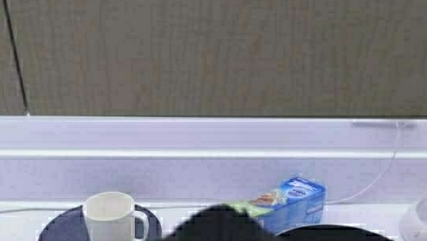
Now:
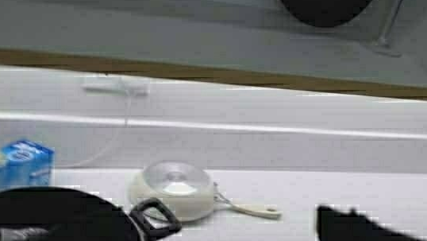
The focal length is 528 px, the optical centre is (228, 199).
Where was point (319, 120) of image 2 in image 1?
out of view
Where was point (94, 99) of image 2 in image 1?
[362, 135]
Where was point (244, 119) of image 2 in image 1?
out of view
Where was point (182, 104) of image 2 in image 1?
out of view
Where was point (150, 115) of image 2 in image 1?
[419, 147]
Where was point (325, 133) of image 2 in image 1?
out of view
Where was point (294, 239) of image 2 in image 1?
out of view
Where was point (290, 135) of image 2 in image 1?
out of view
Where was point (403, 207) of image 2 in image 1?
out of view
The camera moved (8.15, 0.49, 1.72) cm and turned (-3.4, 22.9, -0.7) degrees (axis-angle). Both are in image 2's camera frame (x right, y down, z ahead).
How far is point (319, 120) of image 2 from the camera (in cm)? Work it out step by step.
In image 1: out of view, so can't triangulate
Depth by eye ≈ 96.7 cm
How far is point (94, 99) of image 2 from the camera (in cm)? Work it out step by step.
In image 1: (362, 135)
Lens distortion: small
Without the rotation = (362, 135) rotated by (3.4, -22.9, 0.7) degrees = (149, 104)
Shift in x = 149 - 94 = 55 px
Pixels from centre = 149 - 228 = -79 px
Depth = (focal length * move right - pixels from centre * move ahead) / shift = (528 * 8.15 - (-79) * 1.72) / 55 = (4303.2 - (-135.88)) / 55 = 4439.08 / 55 = 80.7 cm
